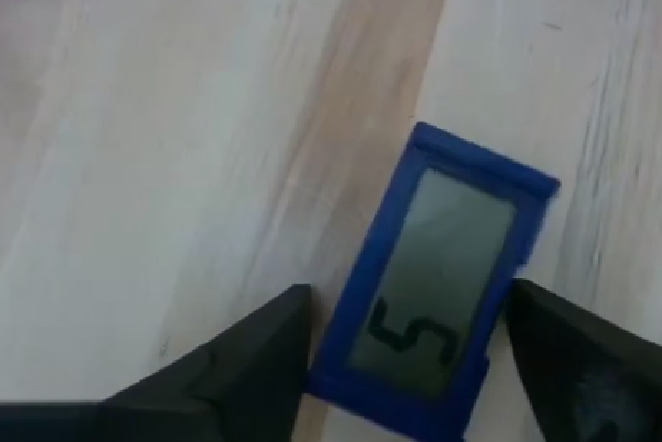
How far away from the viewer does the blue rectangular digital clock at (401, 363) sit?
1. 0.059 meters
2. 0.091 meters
2.
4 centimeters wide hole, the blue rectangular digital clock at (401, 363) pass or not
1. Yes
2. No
1.
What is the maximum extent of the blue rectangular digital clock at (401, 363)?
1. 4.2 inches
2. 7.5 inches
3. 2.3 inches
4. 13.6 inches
3.
